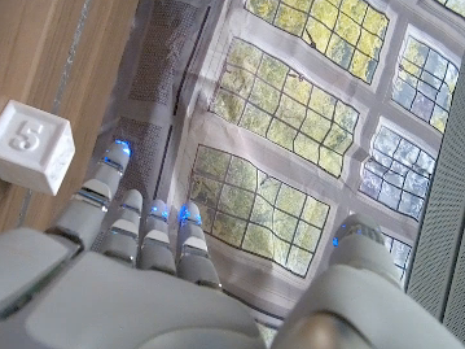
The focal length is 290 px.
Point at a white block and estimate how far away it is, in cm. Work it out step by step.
Location: (27, 148)
Edges: (15, 183), (42, 111)
Apparent size = sqrt((42 - 15)^2 + (183 - 111)^2) = 77 px
Actual size ≈ 6.6 cm
Depth = focal length * actual size / apparent size = 290 * 6.6 / 77 = 24.9 cm
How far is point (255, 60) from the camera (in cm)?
60.3
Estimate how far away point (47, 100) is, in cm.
33.2
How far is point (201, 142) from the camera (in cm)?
58.8
